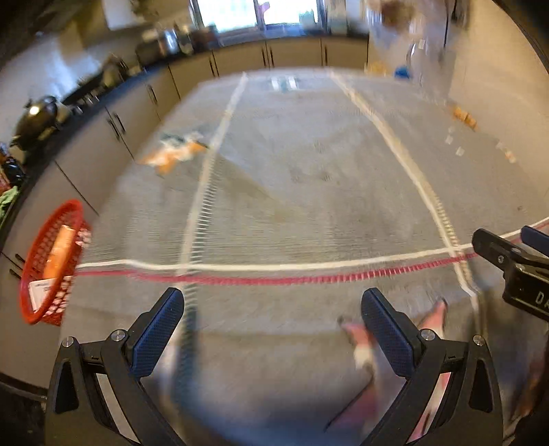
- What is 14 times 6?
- It's 84.
- Is the separation between the grey tablecloth at (308, 191) and the camera under 0.1m?
- No.
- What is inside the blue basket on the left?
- The basket is red, with orange and white items inside.
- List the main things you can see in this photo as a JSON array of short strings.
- ["table with a grey patterned covering", "red basket", "black gripper fingers", "kitchen cabinets", "dark countertop", "window"]
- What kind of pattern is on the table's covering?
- It is grey with pale stripes, a red line running across it and some reddish star-like or floral shapes.
